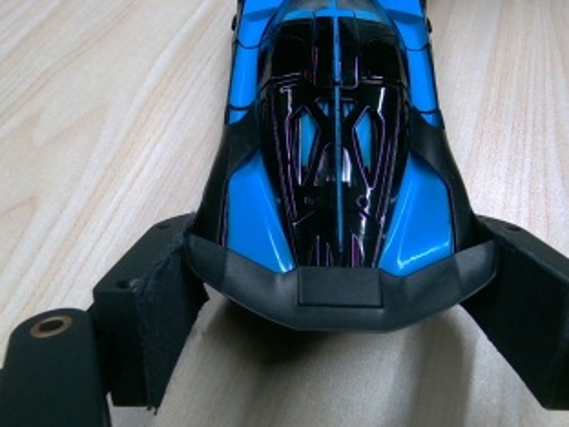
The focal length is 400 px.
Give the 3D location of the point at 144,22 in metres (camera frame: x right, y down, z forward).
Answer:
(-0.059, -0.081, 0.170)

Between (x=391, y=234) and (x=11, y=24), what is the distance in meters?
0.188

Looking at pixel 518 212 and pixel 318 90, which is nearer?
pixel 318 90

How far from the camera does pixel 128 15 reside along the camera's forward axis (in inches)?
6.79

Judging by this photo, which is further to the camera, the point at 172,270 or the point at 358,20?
the point at 358,20

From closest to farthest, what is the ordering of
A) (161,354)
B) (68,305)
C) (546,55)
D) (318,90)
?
(161,354), (318,90), (68,305), (546,55)

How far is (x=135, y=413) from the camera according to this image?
3.76 inches

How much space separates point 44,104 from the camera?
15.2 centimetres

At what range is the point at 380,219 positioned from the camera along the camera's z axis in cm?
8.1

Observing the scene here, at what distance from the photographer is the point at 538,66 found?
14.8 cm

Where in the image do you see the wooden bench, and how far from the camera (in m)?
(48, 132), 0.145 m

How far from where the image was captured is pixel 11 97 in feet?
0.505

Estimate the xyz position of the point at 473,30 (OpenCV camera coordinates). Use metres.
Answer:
(0.078, -0.075, 0.159)

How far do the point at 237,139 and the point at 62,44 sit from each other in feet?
0.396

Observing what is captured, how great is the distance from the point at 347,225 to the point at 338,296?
15mm

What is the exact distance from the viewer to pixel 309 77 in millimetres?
93

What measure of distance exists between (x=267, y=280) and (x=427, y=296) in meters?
0.029

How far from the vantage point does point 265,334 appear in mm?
109
